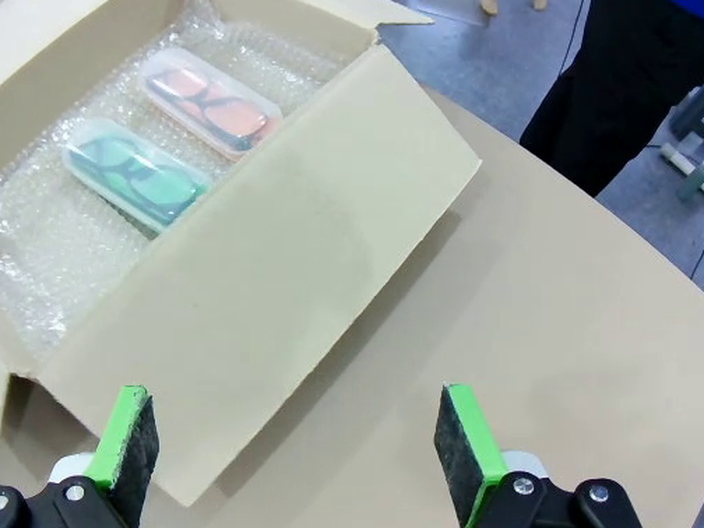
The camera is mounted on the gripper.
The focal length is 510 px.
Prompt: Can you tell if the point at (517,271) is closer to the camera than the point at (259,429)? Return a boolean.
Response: False

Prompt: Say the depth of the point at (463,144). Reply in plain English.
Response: The distance between the lens and the point at (463,144) is 399 millimetres.

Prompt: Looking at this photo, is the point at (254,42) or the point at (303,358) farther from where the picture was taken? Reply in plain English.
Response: Out of the point at (254,42) and the point at (303,358), the one further from the camera is the point at (254,42).

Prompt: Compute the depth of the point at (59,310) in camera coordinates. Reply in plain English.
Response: The point at (59,310) sits 360 millimetres from the camera.

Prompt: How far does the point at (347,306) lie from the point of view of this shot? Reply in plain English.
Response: Seen from the camera, the point at (347,306) lies at a depth of 344 millimetres.

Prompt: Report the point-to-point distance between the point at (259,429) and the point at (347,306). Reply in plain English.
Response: Going straight from the point at (259,429) to the point at (347,306) covers 102 millimetres.

